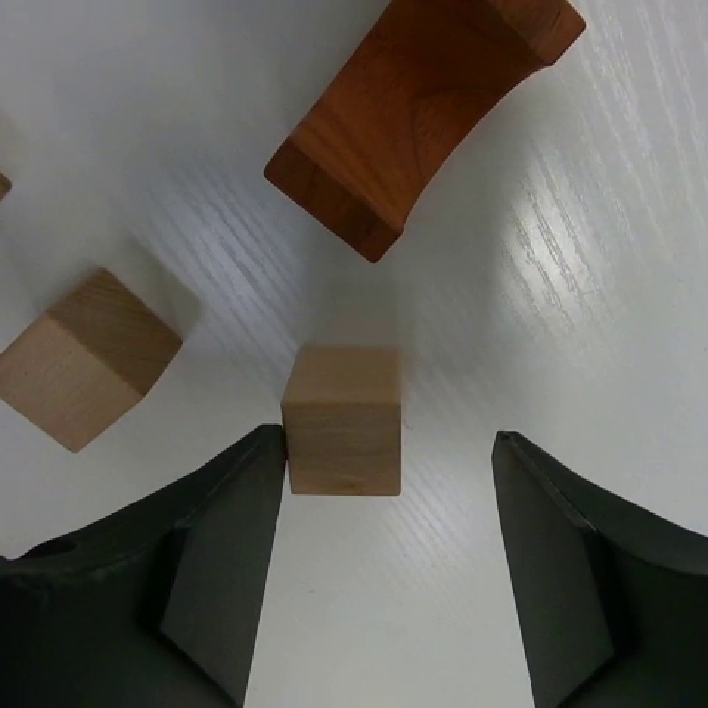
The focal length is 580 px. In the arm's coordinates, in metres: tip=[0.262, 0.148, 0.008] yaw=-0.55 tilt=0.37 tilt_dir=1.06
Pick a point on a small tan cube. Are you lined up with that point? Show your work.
Small tan cube: pixel (344, 421)
Where the gripper would land: (383, 445)
Gap right in the image ≈ -0.009 m
Gap up in the image ≈ 0.009 m
Image right, in the arm's axes = (cos(yaw), sin(yaw)) = (cos(-0.55), sin(-0.55)) = (0.853, -0.523)
Image up, in the arm's axes = (-sin(yaw), cos(yaw)) = (0.523, 0.853)
Move = gap right × image right + gap up × image up = -0.009 × (0.853, -0.523) + 0.009 × (0.523, 0.853) = (-0.003, 0.012) m
Target = tip + move = (0.262, 0.148) + (-0.003, 0.012) = (0.259, 0.160) m
Length of the move = √((-0.003)² + 0.012²) = 0.012 m
Lined up (within 0.02 m)? 0.012 < 0.02, so yes
